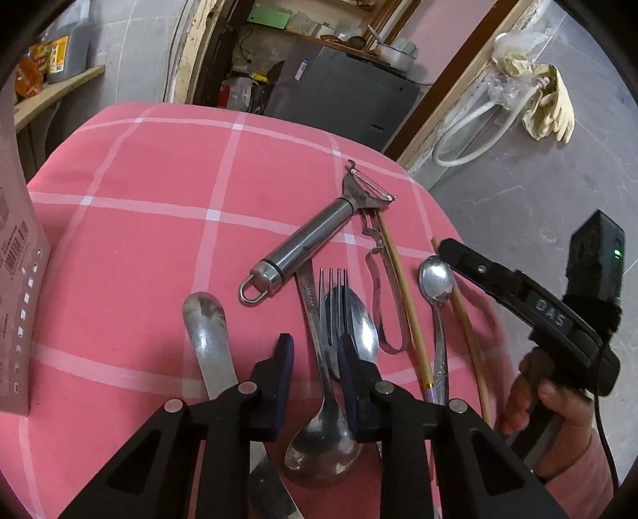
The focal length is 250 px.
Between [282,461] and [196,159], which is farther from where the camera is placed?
[196,159]

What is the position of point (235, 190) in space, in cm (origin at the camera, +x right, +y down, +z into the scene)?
(-5.7, -6.3, 16.3)

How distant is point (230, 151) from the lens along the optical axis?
0.174m

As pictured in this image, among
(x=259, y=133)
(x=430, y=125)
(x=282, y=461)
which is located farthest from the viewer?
(x=430, y=125)

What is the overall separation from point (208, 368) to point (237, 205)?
0.354ft

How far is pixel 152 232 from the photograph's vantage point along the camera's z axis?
124 millimetres

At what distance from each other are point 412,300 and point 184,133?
0.764 ft

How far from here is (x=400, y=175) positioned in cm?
26.2

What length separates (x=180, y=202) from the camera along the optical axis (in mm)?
141

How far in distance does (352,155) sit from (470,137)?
641 mm

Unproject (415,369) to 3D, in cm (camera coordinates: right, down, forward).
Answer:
(6.6, 6.0, 14.6)

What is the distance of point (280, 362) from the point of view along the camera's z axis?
0.096 metres

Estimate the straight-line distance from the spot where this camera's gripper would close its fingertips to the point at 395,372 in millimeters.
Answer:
58

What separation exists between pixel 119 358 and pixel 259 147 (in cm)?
18.9

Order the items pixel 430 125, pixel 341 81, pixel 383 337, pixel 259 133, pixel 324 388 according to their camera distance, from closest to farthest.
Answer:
1. pixel 324 388
2. pixel 383 337
3. pixel 259 133
4. pixel 430 125
5. pixel 341 81

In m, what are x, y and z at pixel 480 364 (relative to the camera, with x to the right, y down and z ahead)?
(0.130, 0.067, 0.154)

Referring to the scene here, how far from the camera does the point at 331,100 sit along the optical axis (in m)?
0.787

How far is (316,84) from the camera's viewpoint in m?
0.716

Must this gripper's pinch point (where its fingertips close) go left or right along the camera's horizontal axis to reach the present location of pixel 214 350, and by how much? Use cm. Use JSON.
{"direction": "left", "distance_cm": 4.8}

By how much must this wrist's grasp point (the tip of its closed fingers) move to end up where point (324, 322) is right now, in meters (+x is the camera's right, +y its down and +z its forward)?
(0.005, -0.010, 0.004)

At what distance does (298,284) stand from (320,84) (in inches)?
36.67

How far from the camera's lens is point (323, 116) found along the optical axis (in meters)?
0.853

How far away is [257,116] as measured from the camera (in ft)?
0.711

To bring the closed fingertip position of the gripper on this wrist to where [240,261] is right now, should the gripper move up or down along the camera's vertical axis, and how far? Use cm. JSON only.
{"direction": "up", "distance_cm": 4.5}

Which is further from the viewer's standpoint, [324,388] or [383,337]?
[383,337]

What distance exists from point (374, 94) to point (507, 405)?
42.27 inches

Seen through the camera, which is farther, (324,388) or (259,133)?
(259,133)
